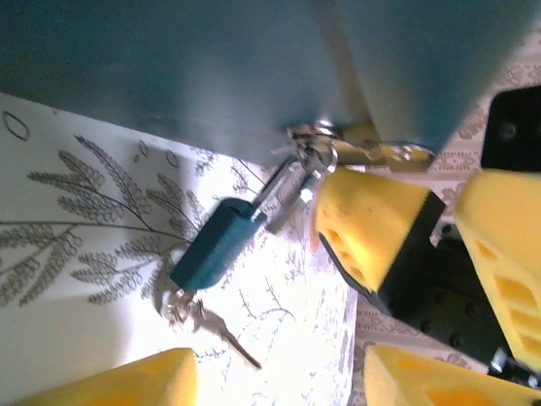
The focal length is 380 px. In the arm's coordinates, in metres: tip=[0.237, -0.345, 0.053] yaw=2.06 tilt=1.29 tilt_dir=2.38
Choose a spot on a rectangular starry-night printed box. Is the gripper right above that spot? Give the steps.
Rectangular starry-night printed box: at (154, 69)
Going straight down, the gripper lands at: (149, 344)
Gap right in the picture ≈ -0.031 m
Gap up in the picture ≈ 0.064 m
Picture right, in the arm's axes = (cos(yaw), sin(yaw)) = (cos(2.06), sin(2.06)) = (-0.470, 0.883)
Picture up, in the arm's axes = (-sin(yaw), cos(yaw)) = (-0.883, -0.470)
Move = gap right · picture right + gap up · picture up = -0.031 · (-0.470, 0.883) + 0.064 · (-0.883, -0.470) = (-0.042, -0.057) m
Goal = tip + move = (0.237, -0.345) + (-0.042, -0.057) = (0.195, -0.402) m
Distance to move = √((-0.042)² + (-0.057)²) = 0.071 m
Lined up (within 0.02 m)? 0.071 ≥ 0.02, so no
